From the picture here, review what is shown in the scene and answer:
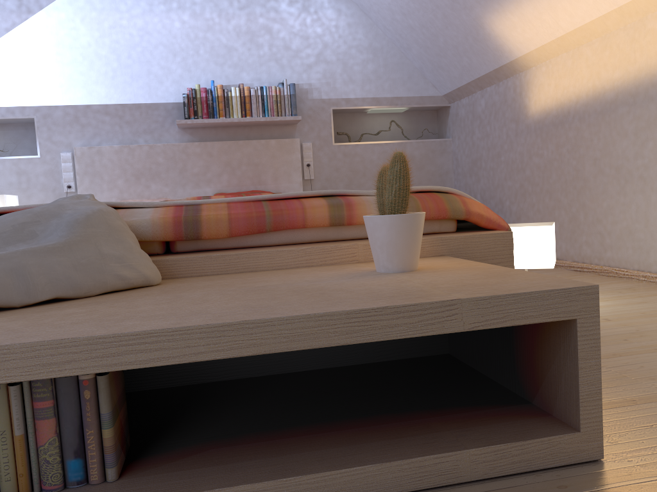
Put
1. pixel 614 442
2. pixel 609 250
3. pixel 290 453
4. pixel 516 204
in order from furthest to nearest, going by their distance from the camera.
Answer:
pixel 516 204 → pixel 609 250 → pixel 614 442 → pixel 290 453

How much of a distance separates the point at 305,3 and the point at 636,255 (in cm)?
308

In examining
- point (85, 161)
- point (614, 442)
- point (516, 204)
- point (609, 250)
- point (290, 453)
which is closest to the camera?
point (290, 453)

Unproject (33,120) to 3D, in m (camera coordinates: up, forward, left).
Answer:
(0.95, 4.27, 2.22)

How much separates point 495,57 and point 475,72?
13.1 inches

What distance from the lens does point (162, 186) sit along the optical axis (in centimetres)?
423

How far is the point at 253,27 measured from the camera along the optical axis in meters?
4.39

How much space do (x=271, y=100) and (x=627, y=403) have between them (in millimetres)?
3517

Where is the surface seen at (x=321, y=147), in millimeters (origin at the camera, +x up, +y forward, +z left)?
(794, 4556, 54)

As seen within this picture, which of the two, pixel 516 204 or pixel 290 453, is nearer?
pixel 290 453

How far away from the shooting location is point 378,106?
15.2ft

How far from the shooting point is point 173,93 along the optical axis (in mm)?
4301

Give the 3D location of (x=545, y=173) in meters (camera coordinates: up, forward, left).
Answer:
(0.45, 3.49, -1.33)

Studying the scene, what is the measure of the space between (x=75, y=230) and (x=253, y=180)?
315 cm

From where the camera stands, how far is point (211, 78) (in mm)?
4352

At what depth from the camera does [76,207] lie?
1348mm

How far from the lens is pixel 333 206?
1.62m

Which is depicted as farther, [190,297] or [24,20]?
[24,20]

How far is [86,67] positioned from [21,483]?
155 inches

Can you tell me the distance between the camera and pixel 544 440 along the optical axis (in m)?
0.95

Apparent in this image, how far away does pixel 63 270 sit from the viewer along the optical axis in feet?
3.80

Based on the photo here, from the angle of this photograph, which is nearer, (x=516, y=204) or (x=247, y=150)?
(x=516, y=204)

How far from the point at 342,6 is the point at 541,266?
3119 mm
